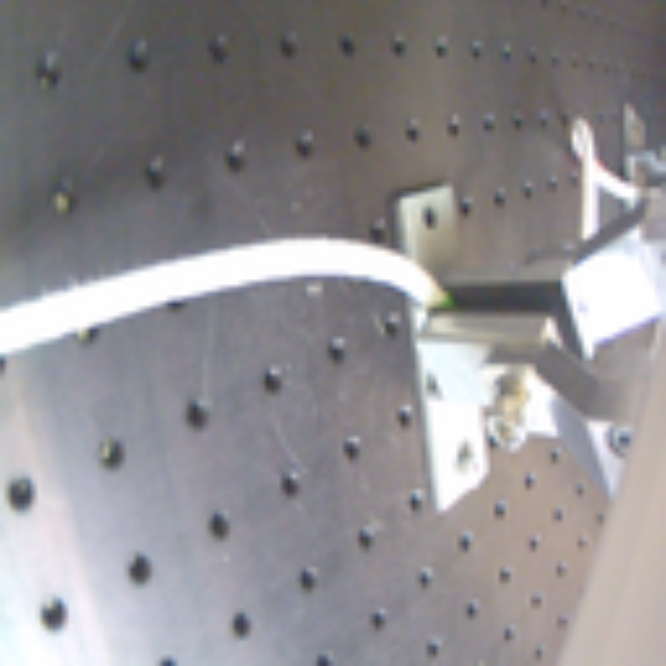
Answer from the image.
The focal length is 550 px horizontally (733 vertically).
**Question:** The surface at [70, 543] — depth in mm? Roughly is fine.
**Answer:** 123 mm

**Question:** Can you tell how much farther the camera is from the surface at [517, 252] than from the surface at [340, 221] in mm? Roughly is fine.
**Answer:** 62 mm

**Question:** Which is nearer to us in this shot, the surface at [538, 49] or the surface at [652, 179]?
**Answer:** the surface at [538, 49]

